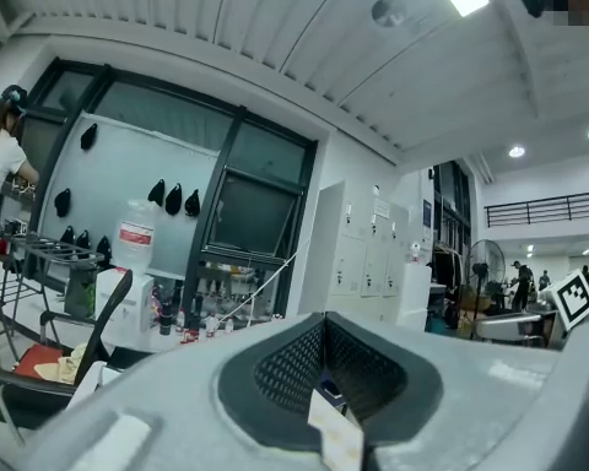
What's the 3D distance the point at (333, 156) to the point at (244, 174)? 0.96 meters.
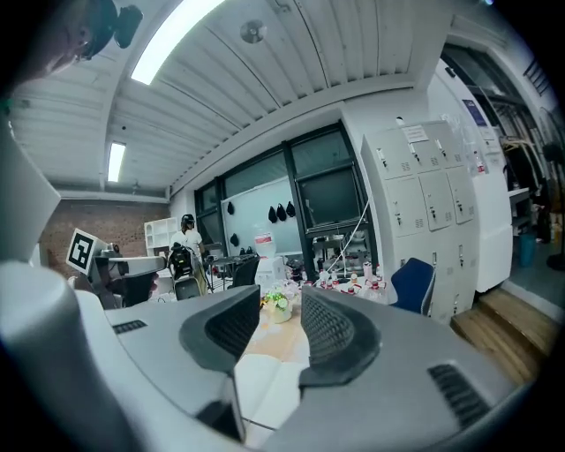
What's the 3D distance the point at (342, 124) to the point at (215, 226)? 3.10 meters.
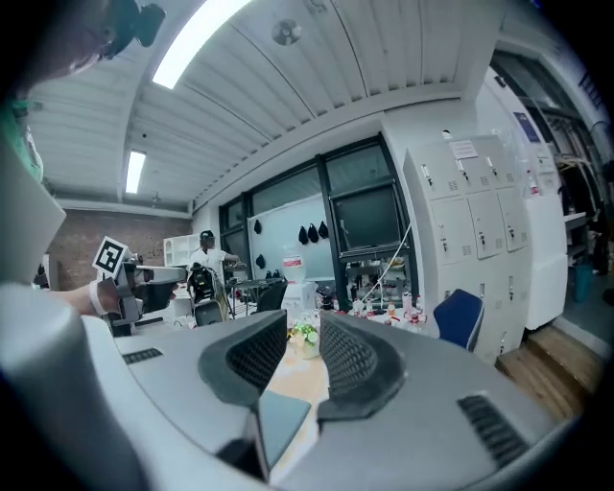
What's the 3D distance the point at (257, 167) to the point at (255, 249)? 1.48 meters.
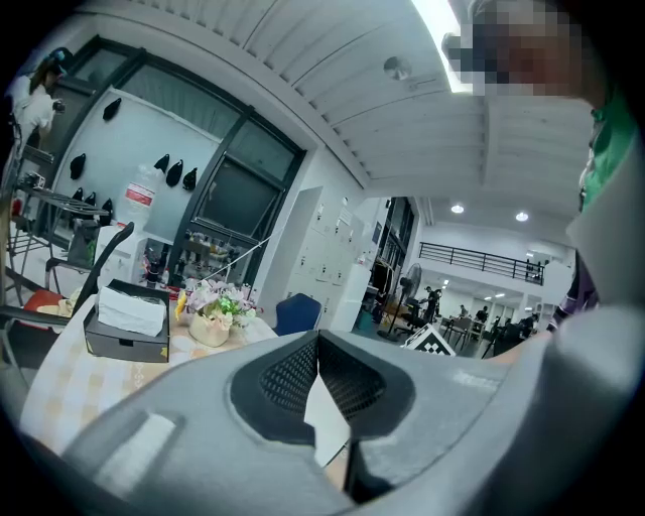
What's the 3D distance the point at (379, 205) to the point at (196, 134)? 3.38 meters.
